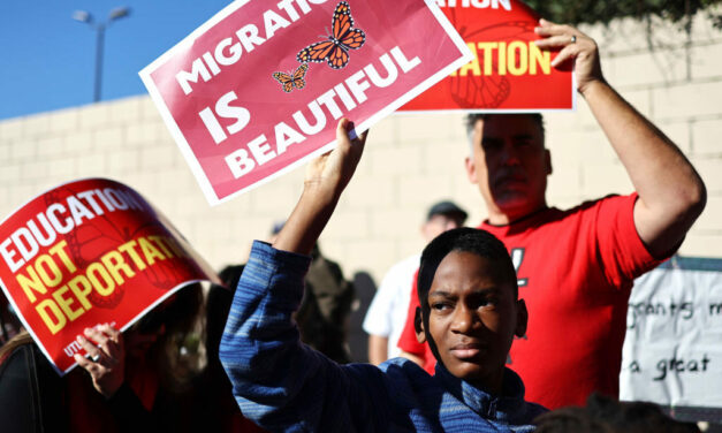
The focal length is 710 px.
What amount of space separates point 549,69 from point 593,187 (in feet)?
9.14

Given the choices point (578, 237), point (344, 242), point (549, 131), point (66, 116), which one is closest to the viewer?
point (578, 237)

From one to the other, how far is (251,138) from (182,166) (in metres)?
5.30

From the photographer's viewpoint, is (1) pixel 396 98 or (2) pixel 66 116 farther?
(2) pixel 66 116

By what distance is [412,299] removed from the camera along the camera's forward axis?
2.10m

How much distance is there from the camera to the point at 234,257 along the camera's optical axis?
6297mm

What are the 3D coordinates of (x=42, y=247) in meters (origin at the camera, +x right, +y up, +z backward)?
(-0.92, -0.09, -2.03)

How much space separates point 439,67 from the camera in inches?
63.0

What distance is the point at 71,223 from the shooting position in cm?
207

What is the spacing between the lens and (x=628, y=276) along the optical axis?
1.77 meters

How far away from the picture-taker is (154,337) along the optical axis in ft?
7.66

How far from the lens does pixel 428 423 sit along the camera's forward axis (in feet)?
4.36

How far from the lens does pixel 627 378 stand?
122 inches

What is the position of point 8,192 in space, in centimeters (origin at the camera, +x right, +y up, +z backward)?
(-390, 26, -780)

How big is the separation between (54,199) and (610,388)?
1656 mm

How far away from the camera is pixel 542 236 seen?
196cm

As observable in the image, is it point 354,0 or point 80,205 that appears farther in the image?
point 80,205

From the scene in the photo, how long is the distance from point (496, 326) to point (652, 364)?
77.9 inches

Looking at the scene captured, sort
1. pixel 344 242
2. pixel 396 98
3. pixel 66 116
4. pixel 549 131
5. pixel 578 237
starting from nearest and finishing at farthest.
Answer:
pixel 396 98, pixel 578 237, pixel 549 131, pixel 344 242, pixel 66 116

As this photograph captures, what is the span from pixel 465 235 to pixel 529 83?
2.10 feet

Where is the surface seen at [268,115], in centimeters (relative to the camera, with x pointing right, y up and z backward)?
(-21, 23, -159)

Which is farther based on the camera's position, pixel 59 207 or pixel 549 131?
pixel 549 131

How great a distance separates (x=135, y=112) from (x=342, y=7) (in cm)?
569
